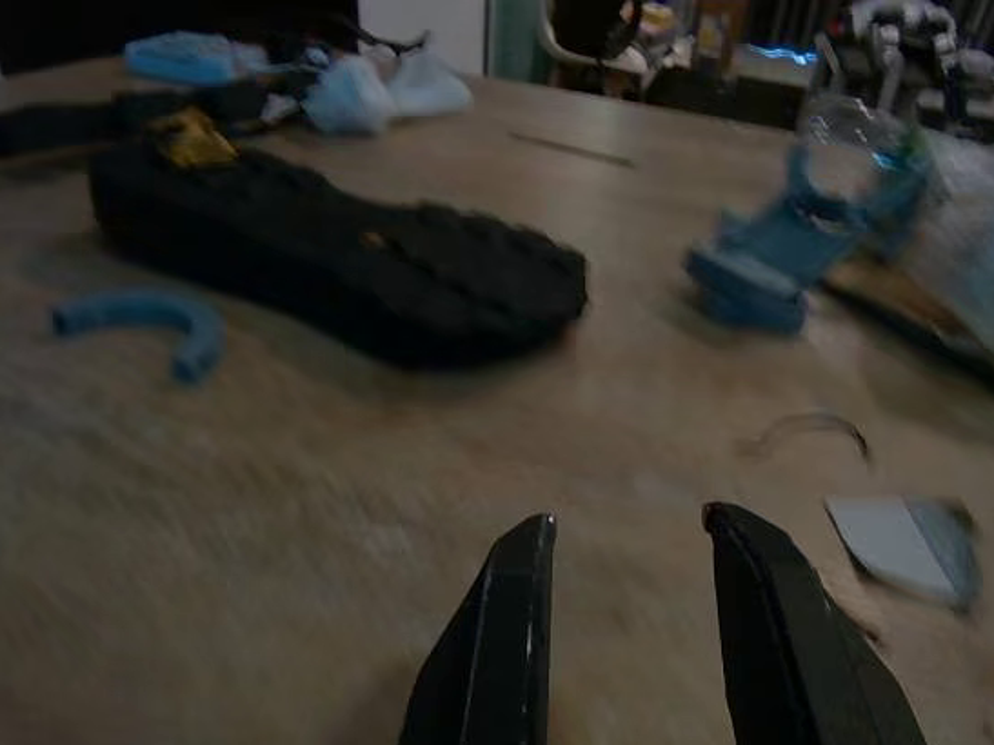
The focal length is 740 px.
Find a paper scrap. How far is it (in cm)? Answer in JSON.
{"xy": [909, 544], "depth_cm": 19.6}
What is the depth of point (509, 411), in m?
0.228
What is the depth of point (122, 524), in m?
0.171
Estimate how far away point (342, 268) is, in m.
0.249
